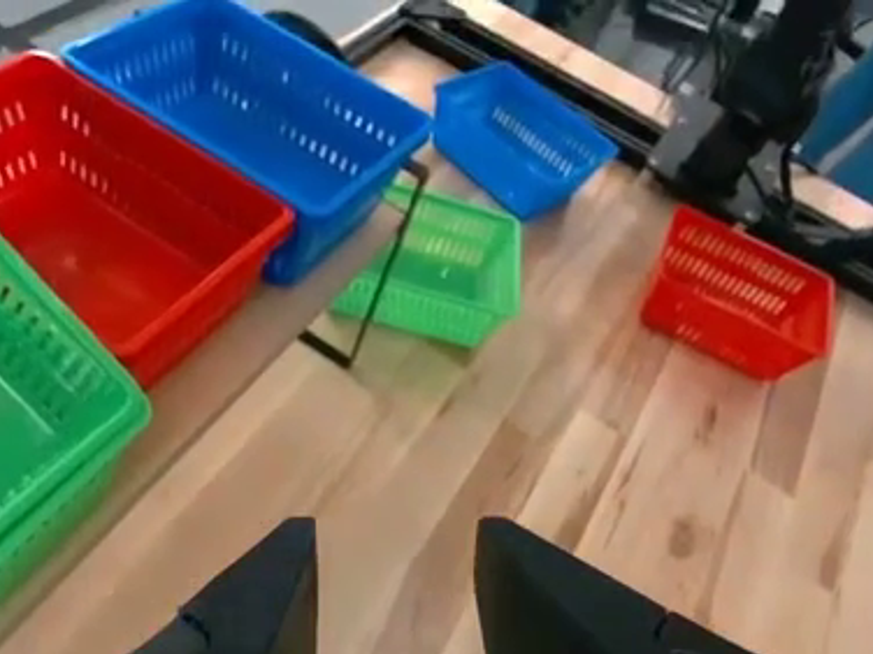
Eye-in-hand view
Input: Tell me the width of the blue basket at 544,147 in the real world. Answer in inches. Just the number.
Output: 6.3
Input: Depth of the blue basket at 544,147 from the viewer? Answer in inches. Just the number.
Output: 28.7
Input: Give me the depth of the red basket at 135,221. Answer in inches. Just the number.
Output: 14.4
